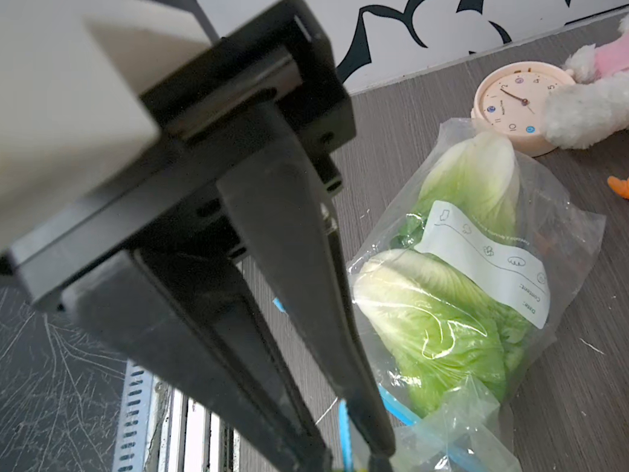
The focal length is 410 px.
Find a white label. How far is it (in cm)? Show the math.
Location: (499, 266)
Endpoints: (426, 222), (549, 300)
Span in pixels = sqrt((549 - 426)**2 + (300 - 222)**2) = 146 px
Physical span ~ 12.3 cm
Depth = focal length * physical span / span in pixels = 410 * 12.3 / 146 = 34.5 cm
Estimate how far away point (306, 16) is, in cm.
9.8
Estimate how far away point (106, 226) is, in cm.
9.5
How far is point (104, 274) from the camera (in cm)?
9.4
